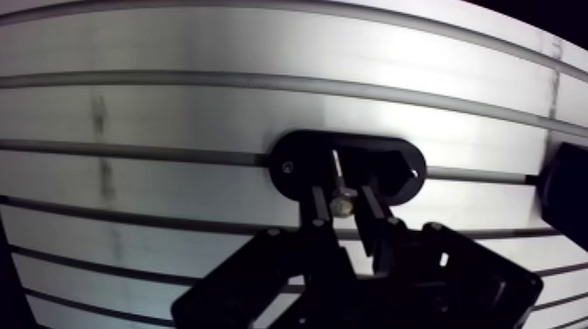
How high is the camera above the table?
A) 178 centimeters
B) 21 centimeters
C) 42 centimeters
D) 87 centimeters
B

